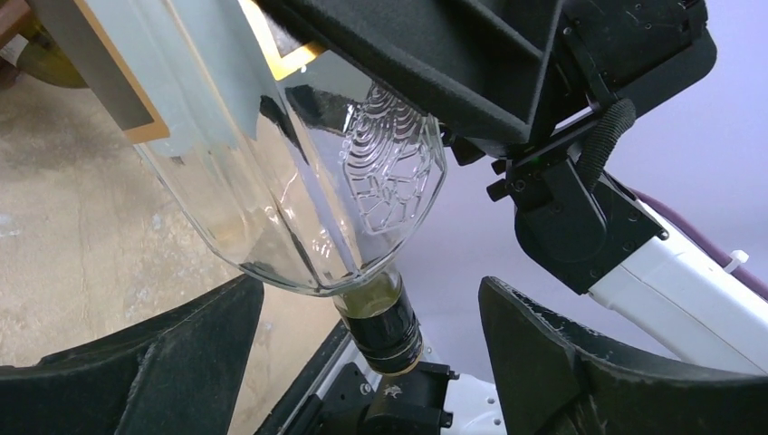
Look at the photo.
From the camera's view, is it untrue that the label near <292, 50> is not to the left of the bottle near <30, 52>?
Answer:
no
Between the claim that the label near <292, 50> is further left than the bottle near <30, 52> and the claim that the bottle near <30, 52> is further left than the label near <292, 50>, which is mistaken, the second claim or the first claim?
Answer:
the first claim
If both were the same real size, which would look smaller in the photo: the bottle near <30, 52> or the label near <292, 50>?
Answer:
the bottle
